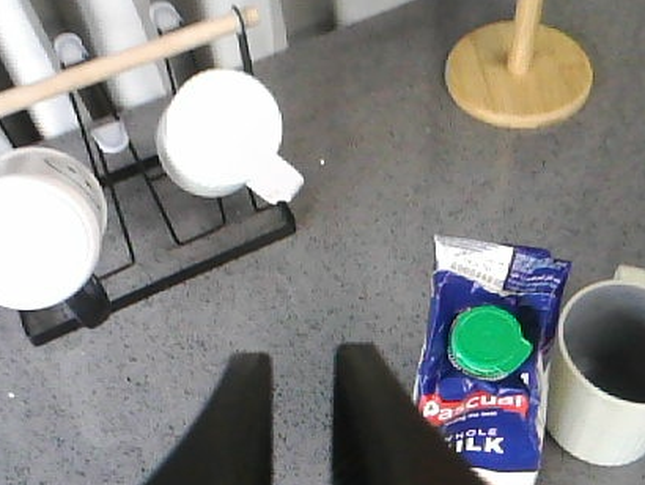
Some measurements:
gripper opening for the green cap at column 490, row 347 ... 3.5 centimetres
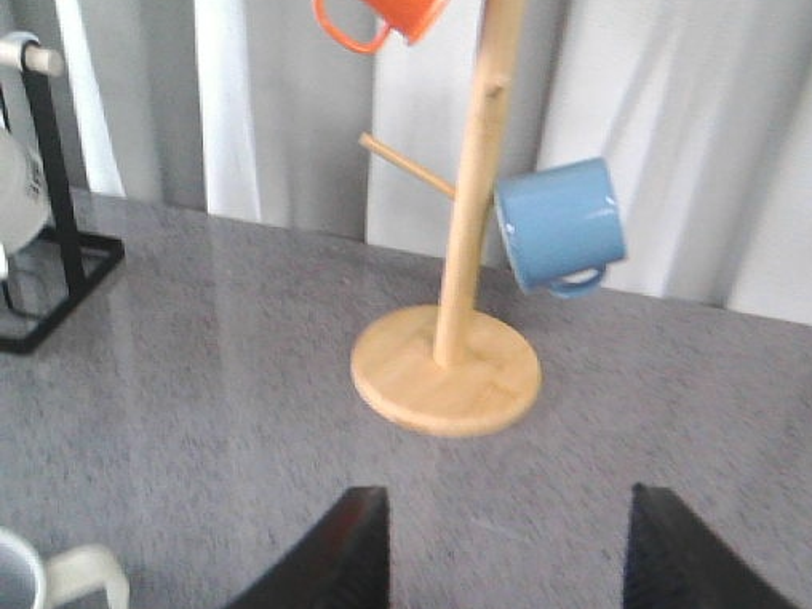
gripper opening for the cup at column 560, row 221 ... 7.0 centimetres
